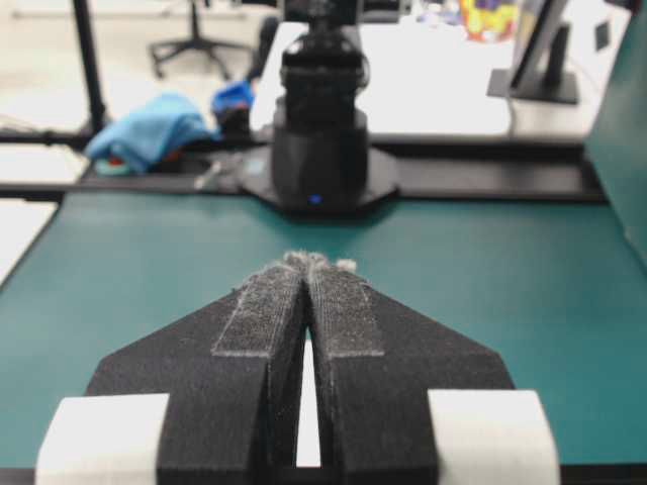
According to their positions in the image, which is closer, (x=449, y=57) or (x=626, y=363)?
(x=626, y=363)

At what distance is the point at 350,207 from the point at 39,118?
8.561ft

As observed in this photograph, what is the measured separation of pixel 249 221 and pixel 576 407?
1.374 feet

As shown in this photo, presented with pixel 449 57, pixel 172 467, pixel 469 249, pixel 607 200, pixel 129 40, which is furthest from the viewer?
pixel 129 40

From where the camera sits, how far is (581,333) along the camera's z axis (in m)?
0.620

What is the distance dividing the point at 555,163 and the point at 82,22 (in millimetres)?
731

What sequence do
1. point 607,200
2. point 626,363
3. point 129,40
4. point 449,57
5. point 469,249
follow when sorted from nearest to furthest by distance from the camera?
point 626,363 < point 469,249 < point 607,200 < point 449,57 < point 129,40

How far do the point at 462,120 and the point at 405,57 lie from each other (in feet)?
1.248

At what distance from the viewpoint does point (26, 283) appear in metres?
0.659

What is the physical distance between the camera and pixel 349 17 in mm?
762

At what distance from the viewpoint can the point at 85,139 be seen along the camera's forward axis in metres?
1.027

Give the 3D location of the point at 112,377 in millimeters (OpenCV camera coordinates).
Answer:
(-25, 15, 81)

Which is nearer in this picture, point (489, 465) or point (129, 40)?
point (489, 465)

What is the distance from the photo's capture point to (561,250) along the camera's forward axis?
0.753 m

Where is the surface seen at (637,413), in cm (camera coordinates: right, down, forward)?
(25.8, 13.1, 53.2)

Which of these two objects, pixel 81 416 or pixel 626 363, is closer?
pixel 81 416

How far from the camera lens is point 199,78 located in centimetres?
353.7

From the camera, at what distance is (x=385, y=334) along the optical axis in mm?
97

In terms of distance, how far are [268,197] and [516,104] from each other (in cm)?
58.1

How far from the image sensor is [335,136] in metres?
0.775

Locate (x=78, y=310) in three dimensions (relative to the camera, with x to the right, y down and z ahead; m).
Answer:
(-0.228, 0.056, 0.622)

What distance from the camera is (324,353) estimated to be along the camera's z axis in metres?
0.097

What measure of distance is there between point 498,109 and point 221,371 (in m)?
1.127
